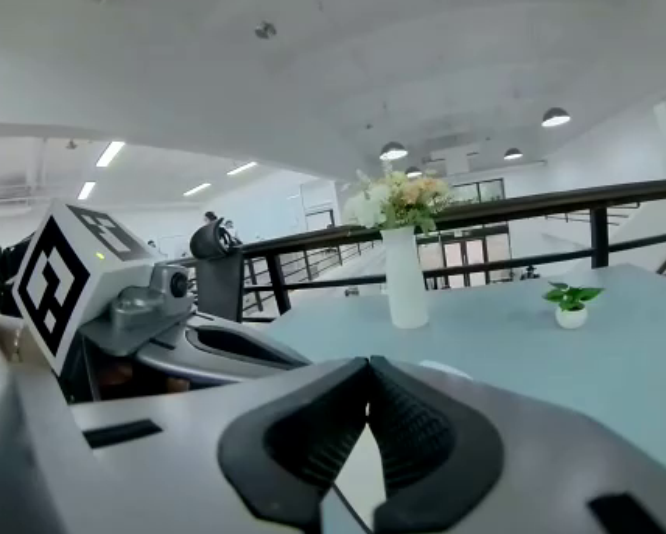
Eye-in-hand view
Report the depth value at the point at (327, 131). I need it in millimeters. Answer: 4187 mm
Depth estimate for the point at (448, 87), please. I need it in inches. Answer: 124.6 in
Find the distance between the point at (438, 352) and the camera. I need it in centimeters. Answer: 41.1 cm
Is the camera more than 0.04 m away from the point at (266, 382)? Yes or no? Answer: yes
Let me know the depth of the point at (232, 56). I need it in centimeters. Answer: 208.1 cm
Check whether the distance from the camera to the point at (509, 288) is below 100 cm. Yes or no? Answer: yes
